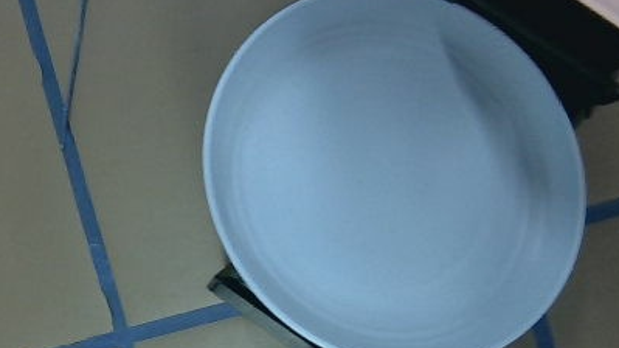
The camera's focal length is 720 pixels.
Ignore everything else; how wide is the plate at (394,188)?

My estimate is 20 cm.

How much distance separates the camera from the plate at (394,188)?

Roughly 41 cm from the viewpoint.

